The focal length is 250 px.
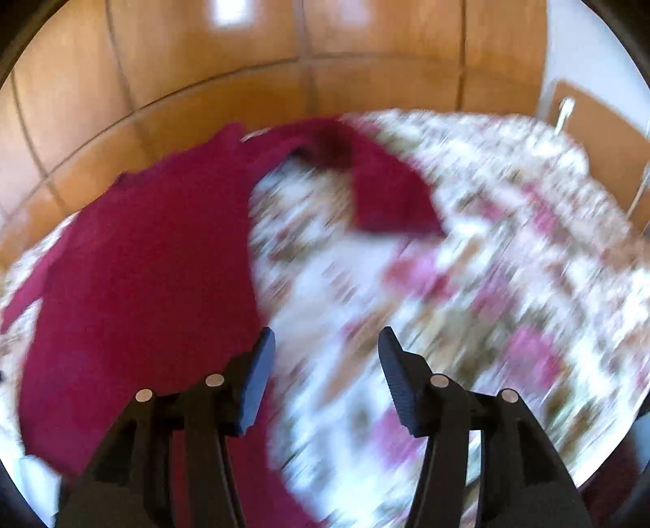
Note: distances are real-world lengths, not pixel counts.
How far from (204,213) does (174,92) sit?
38.8cm

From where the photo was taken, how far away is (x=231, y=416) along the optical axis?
0.212ft

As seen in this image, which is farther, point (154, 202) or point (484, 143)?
point (484, 143)

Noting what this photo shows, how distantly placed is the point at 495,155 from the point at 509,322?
38.1 centimetres

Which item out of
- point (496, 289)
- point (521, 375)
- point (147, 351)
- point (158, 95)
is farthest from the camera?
point (158, 95)

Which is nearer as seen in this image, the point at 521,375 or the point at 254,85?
the point at 521,375

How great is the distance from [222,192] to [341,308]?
214mm

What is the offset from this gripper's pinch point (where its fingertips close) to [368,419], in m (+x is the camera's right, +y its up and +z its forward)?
(0.028, -0.060, 0.013)

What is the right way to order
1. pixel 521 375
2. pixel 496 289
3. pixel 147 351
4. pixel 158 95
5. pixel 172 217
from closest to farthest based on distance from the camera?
pixel 521 375
pixel 147 351
pixel 496 289
pixel 172 217
pixel 158 95

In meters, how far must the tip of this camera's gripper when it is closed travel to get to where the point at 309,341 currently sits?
0.053

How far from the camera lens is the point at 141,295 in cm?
20.3

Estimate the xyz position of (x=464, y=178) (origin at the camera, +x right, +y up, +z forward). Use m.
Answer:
(0.210, 0.141, 0.312)

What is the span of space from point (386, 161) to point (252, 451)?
336 millimetres

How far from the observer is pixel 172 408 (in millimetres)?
65

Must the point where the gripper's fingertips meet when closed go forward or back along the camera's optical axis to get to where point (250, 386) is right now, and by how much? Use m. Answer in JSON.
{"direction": "back", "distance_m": 0.050}

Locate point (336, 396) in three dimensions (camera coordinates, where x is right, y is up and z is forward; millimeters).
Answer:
(9, -83, 153)

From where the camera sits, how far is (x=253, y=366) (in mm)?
88

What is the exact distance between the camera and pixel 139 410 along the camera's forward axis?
54 mm

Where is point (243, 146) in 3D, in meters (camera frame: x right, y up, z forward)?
(-0.125, 0.198, 0.342)

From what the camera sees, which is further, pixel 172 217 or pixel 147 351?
pixel 172 217

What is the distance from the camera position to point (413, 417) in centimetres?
6.6

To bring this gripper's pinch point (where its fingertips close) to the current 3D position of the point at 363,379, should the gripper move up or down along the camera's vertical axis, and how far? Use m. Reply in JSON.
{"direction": "down", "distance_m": 0.037}

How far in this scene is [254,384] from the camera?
0.084 meters

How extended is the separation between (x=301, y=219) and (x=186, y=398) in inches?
8.83

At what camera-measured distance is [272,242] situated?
0.809 feet

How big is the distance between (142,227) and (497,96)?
914 mm

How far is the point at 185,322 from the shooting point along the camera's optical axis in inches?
7.22
